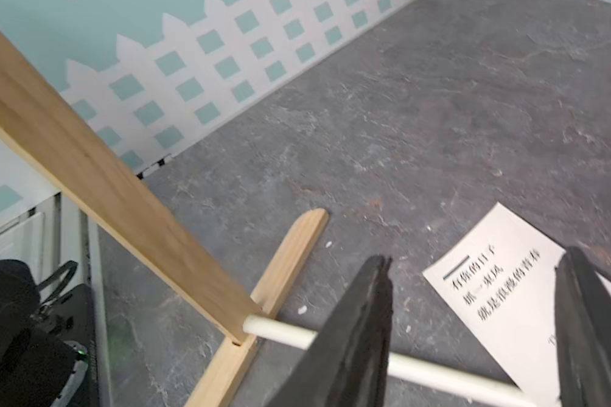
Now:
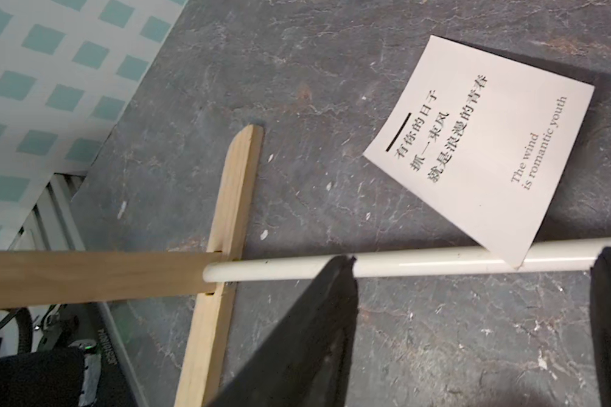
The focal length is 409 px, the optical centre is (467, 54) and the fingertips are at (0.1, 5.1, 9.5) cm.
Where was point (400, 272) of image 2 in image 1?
[432, 383]
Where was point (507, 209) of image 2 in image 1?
[542, 364]
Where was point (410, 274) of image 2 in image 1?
[441, 388]
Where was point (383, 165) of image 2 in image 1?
[439, 289]
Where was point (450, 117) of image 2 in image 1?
[503, 272]
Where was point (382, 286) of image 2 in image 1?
[406, 396]
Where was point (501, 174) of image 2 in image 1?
[540, 334]
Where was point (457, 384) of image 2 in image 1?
out of view
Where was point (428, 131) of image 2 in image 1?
[482, 276]
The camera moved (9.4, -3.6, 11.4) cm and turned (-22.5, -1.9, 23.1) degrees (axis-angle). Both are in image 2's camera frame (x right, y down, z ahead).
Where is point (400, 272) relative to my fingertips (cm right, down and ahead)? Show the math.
In image 1: (432, 383)
Lens distortion: small
Corrected for the turn = (432, 383) rotated by (22.5, 1.9, -23.1) degrees = (530, 165)
Parallax in x = 530 - 400 = 130 px
Pixels from centre = 530 - 467 = 63 px
Depth = (focal length · move right - pixels from centre · move ahead) / parallax = (409 · 9.4 - 63 · 11.4) / 130 = (3844.6 - 718.2) / 130 = 3126.4 / 130 = 24.0 cm
Right of the camera ≈ -3.9 cm
Down from the camera ≈ 12.0 cm
From the fingertips = (right, down, depth) - fingertips = (-3.9, 12.0, 24.0) - (0.1, 5.1, 9.5) = (-4.0, 6.9, 14.5) cm
Between the fingers? no
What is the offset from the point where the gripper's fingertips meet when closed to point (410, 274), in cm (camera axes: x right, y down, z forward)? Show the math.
In image 1: (441, 388)
Lens distortion: small
Corrected for the turn = (441, 388) rotated by (22.5, 1.9, -23.1) degrees = (538, 166)
Parallax in x = 538 - 410 = 128 px
Pixels from centre = 538 - 467 = 71 px
Depth = (focal length · move right - pixels from centre · move ahead) / parallax = (409 · 9.4 - 71 · 11.4) / 128 = (3844.6 - 809.4) / 128 = 3035.2 / 128 = 23.7 cm
Right of the camera ≈ -3.3 cm
Down from the camera ≈ 11.9 cm
From the fingertips = (right, down, depth) - fingertips = (-3.3, 11.9, 23.7) - (0.1, 5.1, 9.5) = (-3.4, 6.8, 14.2) cm
Between the fingers? no
